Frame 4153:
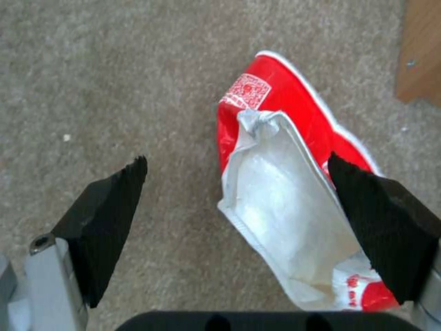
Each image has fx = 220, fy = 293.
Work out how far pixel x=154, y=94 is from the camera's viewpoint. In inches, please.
7.1
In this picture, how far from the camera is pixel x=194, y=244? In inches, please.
6.4
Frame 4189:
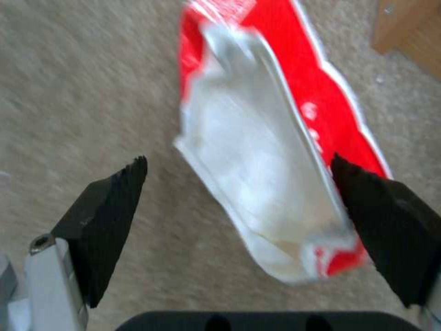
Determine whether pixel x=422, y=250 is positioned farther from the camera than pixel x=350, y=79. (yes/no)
No.
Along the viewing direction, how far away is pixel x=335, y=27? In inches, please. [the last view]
7.7
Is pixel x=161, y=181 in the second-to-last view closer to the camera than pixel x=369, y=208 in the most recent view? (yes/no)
No.
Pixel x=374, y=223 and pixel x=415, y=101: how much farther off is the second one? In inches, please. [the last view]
4.1
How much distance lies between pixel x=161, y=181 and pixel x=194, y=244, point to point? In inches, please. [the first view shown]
1.7
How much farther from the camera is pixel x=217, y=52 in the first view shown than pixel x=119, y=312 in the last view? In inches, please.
3.0
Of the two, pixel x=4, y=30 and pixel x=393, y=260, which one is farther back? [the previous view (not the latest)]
pixel x=4, y=30
